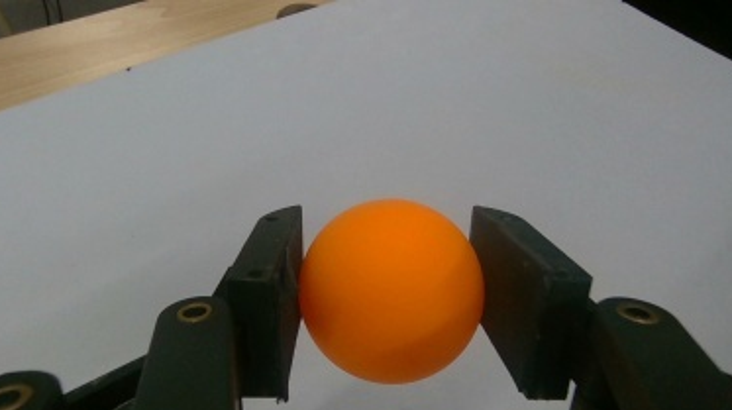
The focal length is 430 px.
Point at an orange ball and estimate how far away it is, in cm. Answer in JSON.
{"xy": [391, 271], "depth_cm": 8.7}
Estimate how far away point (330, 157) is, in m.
0.242
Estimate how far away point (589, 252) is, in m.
0.225
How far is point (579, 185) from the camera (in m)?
0.252
